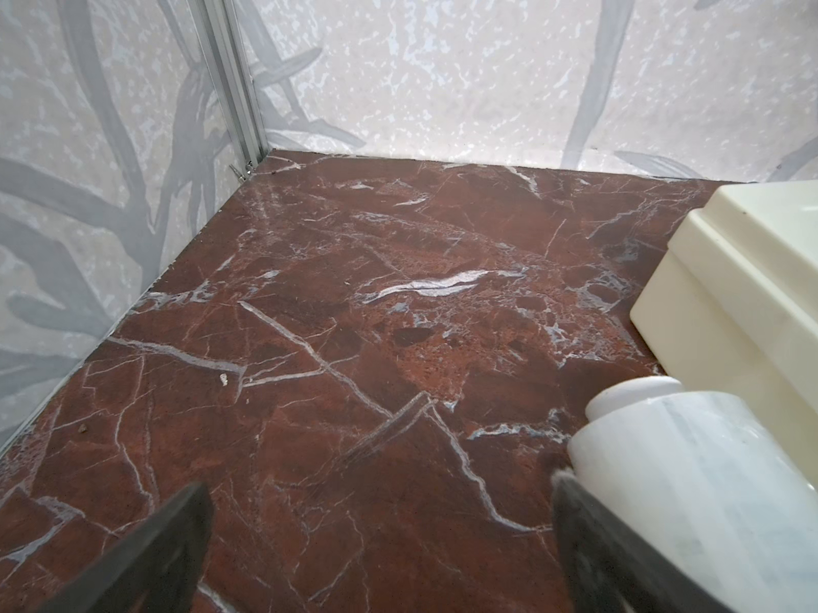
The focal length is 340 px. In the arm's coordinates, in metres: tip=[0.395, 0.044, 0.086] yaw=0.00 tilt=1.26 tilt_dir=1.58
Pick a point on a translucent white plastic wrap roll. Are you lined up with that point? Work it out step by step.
Translucent white plastic wrap roll: pixel (679, 461)
Spot straight below the gripper: (385, 563)
Error right in the picture ≈ 0.099 m
Error up in the picture ≈ 0.014 m
Picture right, in the arm's axes = (cos(yaw), sin(yaw)) = (cos(0.00), sin(0.00)) = (1.000, 0.000)
Picture up, in the arm's axes = (-sin(yaw), cos(yaw)) = (0.000, 1.000)
Move = error right × picture right + error up × picture up = 0.099 × (1.000, 0.000) + 0.014 × (0.000, 1.000) = (0.099, 0.014) m
Target = tip + move = (0.395, 0.044) + (0.099, 0.014) = (0.494, 0.058) m
Length of the move = √(0.099² + 0.014²) = 0.100 m
Lined up (within 0.02 m)? 0.100 ≥ 0.02, so no
